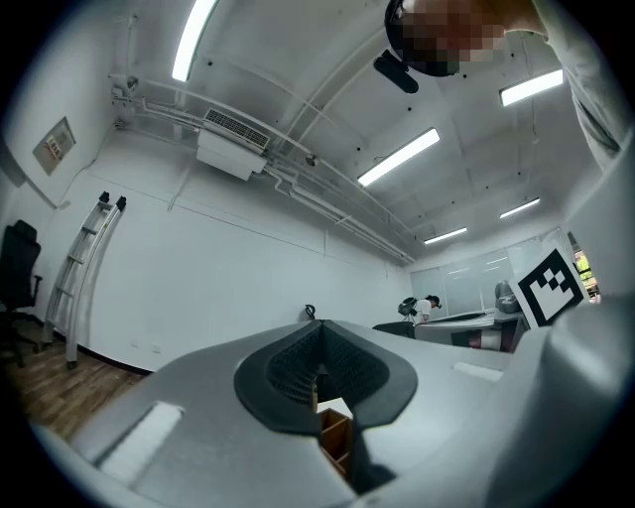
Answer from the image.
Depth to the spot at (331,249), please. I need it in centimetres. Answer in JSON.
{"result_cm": 584}

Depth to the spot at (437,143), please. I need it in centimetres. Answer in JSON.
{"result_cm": 362}

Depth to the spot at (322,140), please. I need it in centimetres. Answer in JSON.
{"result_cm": 411}

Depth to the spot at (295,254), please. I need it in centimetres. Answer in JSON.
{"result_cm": 478}

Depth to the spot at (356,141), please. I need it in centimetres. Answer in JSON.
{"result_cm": 408}

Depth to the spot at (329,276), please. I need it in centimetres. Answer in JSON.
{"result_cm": 537}

